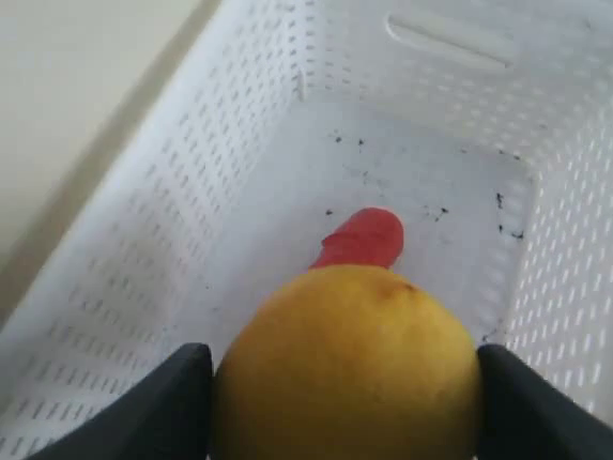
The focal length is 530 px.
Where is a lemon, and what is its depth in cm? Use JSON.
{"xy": [345, 395], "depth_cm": 9.3}
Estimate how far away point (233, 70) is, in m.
0.182
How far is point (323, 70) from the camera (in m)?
0.241
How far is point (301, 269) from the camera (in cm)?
22.1
